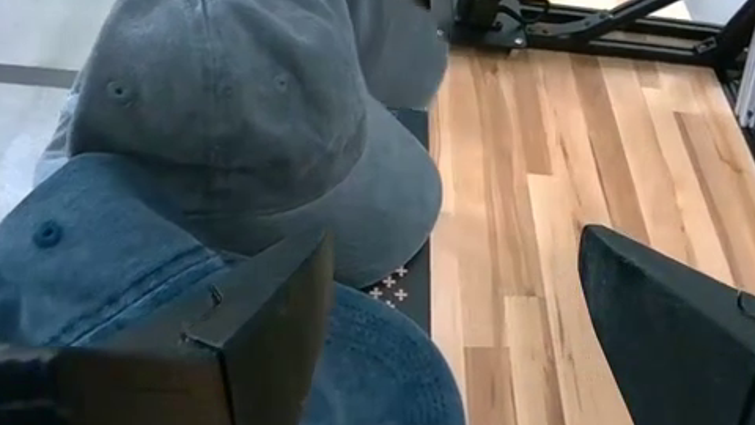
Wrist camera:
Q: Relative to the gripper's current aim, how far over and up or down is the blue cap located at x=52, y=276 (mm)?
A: left 131 millimeters, down 36 millimeters
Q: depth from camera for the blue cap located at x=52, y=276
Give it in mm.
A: 168 millimeters
